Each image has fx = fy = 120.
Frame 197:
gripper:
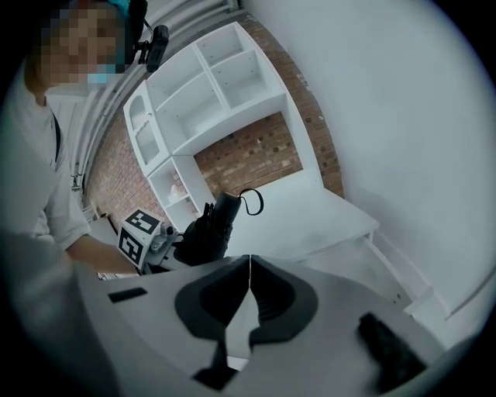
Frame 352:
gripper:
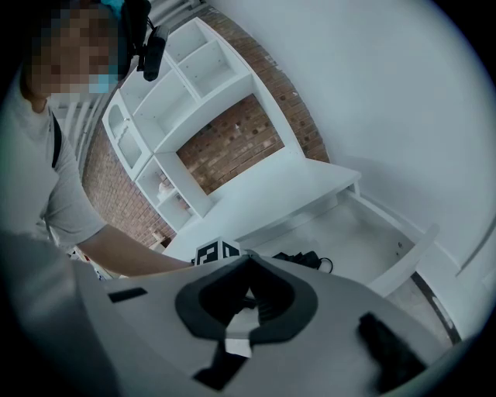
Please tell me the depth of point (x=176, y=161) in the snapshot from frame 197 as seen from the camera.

approximately 0.636 metres

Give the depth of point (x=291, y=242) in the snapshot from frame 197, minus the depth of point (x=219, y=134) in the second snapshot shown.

-0.494 metres

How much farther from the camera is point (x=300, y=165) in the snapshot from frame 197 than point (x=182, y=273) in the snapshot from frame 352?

0.765 metres

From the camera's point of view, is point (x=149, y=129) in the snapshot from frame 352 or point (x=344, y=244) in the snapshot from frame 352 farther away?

point (x=149, y=129) in the snapshot from frame 352

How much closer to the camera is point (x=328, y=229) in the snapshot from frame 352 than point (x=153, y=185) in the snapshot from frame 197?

0.383 metres

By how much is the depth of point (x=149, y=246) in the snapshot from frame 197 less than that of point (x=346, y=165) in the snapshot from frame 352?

0.512 metres

